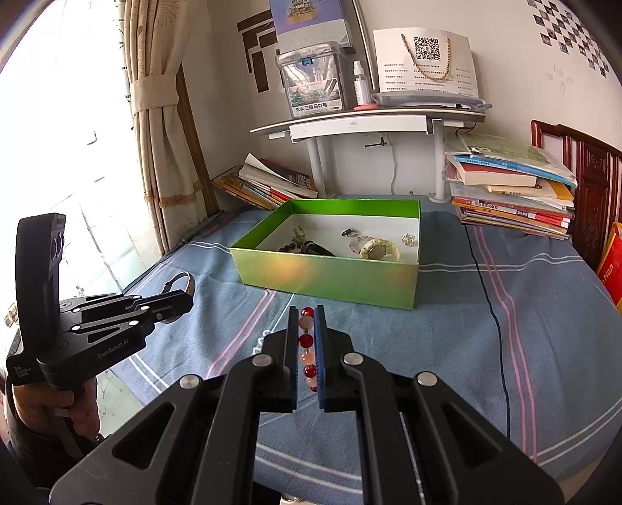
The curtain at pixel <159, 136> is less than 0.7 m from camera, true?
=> Yep.
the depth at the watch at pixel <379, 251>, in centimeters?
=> About 37.0 cm.
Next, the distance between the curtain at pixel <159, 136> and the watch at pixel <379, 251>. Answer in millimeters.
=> About 557 mm.
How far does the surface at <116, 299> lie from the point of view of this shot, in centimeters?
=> About 16.1 cm.
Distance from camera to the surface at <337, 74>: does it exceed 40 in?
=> Nope.
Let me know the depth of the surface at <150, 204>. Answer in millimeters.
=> About 500 mm.
